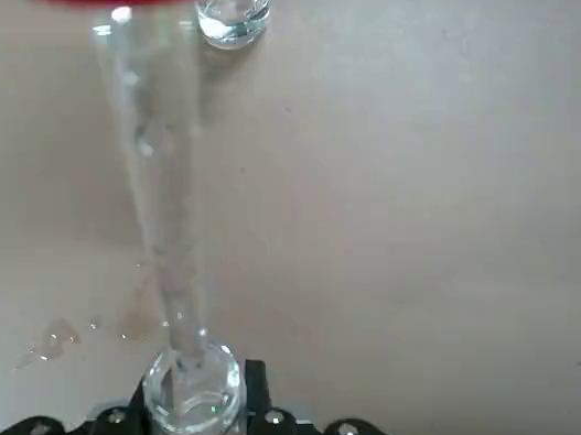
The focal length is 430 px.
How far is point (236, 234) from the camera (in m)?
0.31
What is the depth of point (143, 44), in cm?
6.4
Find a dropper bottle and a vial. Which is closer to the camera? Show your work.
Dropper bottle: pixel (144, 31), depth ≈ 6.3 cm
Vial: pixel (233, 11), depth ≈ 32.1 cm
Depths: 6.3 < 32.1
Closer to the camera: dropper bottle
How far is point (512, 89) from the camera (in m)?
0.31
